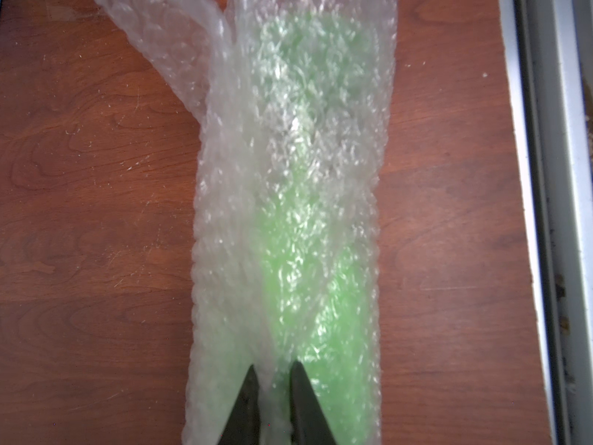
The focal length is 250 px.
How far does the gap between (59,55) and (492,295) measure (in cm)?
36.7

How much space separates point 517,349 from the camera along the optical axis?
150mm

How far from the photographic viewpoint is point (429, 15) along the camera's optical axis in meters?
0.16

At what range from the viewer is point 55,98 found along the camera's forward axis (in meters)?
0.20

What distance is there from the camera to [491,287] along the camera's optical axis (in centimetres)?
15.3

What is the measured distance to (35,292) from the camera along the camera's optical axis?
205 millimetres

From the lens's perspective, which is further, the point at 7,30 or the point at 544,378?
the point at 7,30

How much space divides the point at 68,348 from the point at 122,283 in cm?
8.0

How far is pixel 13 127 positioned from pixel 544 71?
16.11 inches

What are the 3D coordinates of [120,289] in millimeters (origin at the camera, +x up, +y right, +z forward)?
(-50, -143, 190)

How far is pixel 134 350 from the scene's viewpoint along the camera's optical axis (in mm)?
187

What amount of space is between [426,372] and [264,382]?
0.12m

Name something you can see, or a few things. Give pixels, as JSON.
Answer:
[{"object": "green goblet", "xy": [311, 269]}]

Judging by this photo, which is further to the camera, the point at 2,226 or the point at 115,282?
the point at 2,226

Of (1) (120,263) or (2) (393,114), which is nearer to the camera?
(2) (393,114)

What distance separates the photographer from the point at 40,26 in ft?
0.68

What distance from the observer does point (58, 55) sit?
0.20 meters

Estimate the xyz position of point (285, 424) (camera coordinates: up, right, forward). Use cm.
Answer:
(-6.4, -0.4, 8.3)
